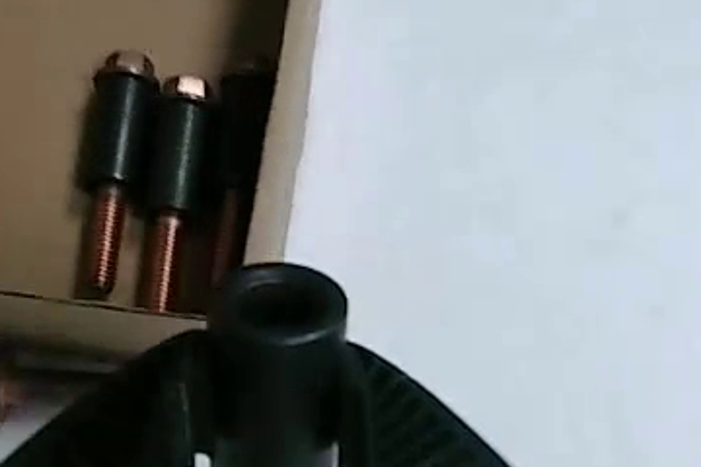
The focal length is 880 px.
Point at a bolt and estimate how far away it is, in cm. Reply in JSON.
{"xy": [113, 158], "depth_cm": 26.4}
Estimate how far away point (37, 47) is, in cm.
30.4
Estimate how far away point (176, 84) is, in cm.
27.0
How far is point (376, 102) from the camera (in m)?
0.292
